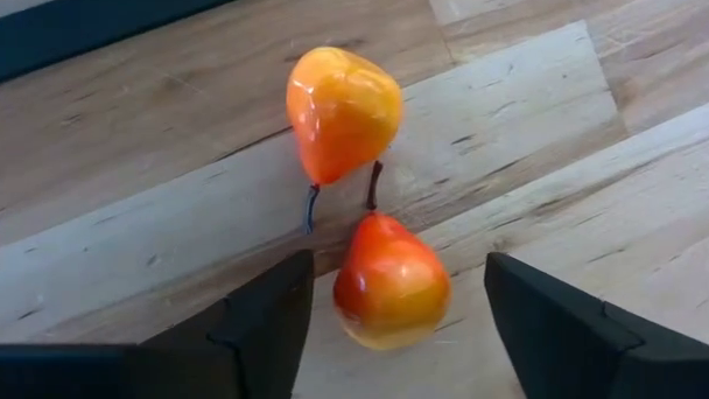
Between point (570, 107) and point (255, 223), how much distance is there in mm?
109

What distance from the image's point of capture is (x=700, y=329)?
0.432 ft

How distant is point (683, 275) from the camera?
0.131 m

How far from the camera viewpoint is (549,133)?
124 mm

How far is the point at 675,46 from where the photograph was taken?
129mm

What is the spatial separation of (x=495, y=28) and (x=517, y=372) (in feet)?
0.335

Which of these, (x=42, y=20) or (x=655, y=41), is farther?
(x=655, y=41)

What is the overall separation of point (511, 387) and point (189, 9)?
0.156 metres

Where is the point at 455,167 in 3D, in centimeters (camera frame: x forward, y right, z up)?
(12.1, 3.2, 1.0)

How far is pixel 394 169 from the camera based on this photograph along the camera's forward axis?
0.390ft

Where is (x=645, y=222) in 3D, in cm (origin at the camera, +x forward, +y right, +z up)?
(12.9, 10.2, -0.8)

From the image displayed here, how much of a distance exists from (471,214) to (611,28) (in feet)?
0.262

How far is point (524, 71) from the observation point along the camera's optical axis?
0.403ft

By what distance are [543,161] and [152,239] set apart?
12.5 centimetres

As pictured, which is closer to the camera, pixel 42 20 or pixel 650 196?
pixel 42 20

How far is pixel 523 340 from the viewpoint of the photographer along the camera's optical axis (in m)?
0.080

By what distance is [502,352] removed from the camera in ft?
0.406

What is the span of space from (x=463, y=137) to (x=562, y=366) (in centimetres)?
7.4

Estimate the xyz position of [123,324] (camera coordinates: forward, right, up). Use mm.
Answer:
(111, -68, -37)

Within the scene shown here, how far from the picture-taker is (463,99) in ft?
0.396
